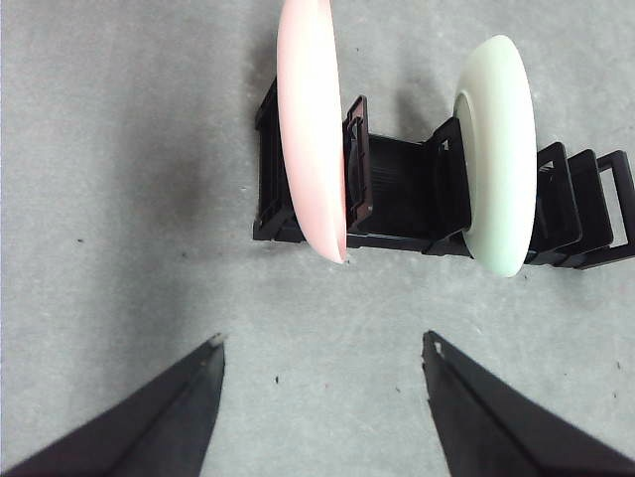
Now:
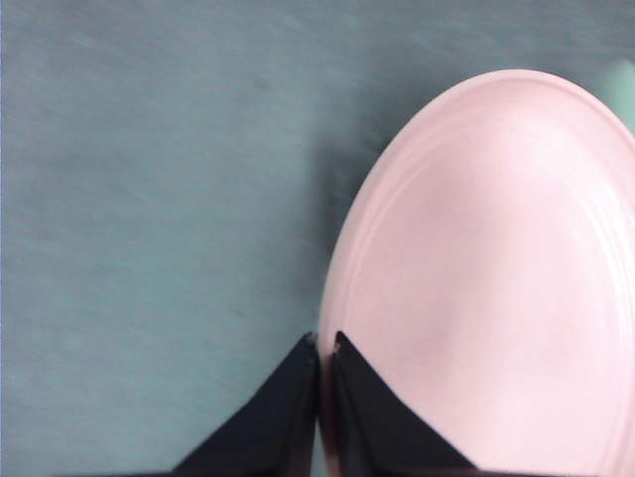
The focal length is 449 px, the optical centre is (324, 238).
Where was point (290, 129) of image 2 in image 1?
[163, 40]
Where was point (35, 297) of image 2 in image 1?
out of view
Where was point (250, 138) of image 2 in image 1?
[111, 37]
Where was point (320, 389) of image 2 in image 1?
on the gripper
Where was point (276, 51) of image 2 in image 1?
out of view
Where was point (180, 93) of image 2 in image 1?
out of view
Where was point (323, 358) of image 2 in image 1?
on the gripper
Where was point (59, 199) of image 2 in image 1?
out of view
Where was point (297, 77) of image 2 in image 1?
out of view
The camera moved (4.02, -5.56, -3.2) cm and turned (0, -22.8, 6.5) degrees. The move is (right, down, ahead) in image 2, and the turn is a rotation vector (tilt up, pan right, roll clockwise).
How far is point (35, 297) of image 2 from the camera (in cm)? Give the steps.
Match in image 1: out of view, so can't triangulate
Depth ≈ 41.1 cm
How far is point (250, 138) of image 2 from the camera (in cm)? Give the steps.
Match in image 1: (111, 37)
Lens distortion: small
Without the rotation = (111, 37) rotated by (0, 22.8, -6.5) degrees = (285, 71)
Shift in y = 71 - 138 = -67 px
Pixels from centre = 71 - 238 = -167 px
Depth = (focal length · move down - pixels from centre · move ahead) / shift = (449 · (-5.56) - (-167) · (-3.2)) / (-67) = (-2496.44 - 534.4) / (-67) = -3030.84 / (-67) = 45.2 cm
